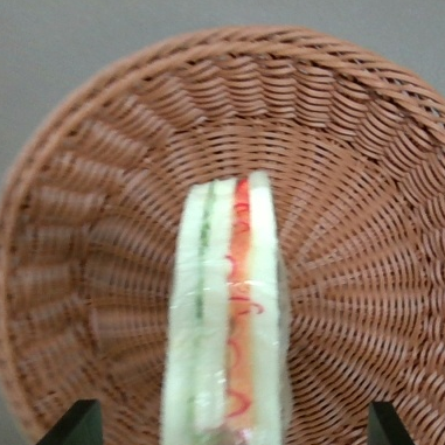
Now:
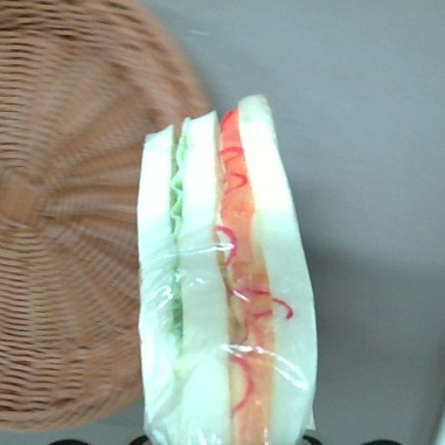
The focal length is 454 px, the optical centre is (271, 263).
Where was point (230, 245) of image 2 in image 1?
moved
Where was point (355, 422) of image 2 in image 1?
out of view
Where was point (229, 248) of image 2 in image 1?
moved
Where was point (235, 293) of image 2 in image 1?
moved
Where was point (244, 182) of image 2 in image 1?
moved
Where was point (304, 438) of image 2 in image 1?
on the gripper
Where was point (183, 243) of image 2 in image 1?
moved
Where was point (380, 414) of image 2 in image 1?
out of view
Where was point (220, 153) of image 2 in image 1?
moved
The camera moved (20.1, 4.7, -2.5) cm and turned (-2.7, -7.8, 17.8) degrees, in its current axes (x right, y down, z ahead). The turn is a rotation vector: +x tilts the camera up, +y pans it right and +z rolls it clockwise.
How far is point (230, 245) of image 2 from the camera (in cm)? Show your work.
Match in image 1: it moved, so can't triangulate
Depth by eye ≈ 12.5 cm
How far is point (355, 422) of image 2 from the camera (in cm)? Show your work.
Match in image 1: out of view, so can't triangulate
Depth by eye ≈ 33.4 cm
